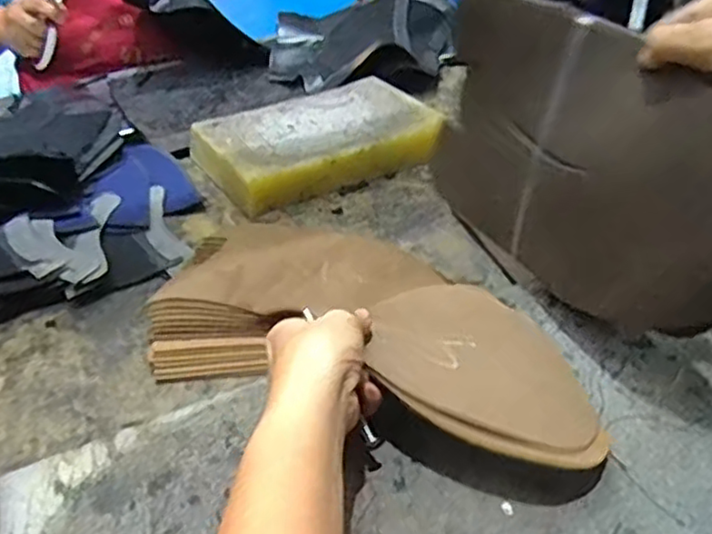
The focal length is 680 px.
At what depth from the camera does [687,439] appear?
0.389 m

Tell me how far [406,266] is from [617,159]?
0.274 metres

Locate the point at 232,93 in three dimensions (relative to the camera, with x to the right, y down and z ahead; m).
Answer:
(-0.196, -0.274, 1.096)

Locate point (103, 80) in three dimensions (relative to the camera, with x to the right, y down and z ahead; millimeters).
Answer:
(-431, -318, 1189)

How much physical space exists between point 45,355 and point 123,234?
19.0 centimetres

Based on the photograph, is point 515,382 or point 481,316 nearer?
point 515,382

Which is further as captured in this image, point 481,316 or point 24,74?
point 24,74

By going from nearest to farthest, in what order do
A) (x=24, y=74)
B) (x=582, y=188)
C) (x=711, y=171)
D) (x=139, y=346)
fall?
(x=711, y=171) → (x=582, y=188) → (x=139, y=346) → (x=24, y=74)

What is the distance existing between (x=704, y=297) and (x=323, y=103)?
72.3cm

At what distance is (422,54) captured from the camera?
1135 millimetres

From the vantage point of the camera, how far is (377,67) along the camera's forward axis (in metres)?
1.055

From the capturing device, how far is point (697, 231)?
1.149ft

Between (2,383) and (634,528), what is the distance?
54.1 centimetres

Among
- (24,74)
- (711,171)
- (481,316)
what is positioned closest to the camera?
(711,171)

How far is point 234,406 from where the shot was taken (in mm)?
441

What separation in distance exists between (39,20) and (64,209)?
440 millimetres

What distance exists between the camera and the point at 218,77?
1144mm

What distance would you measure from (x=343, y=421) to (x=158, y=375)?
312mm

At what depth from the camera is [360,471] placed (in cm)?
39.6

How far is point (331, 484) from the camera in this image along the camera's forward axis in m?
0.305

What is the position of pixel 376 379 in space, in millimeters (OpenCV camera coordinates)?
(12, 65, 390)

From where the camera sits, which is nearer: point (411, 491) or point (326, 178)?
point (411, 491)

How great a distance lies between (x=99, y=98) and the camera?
1.150 m
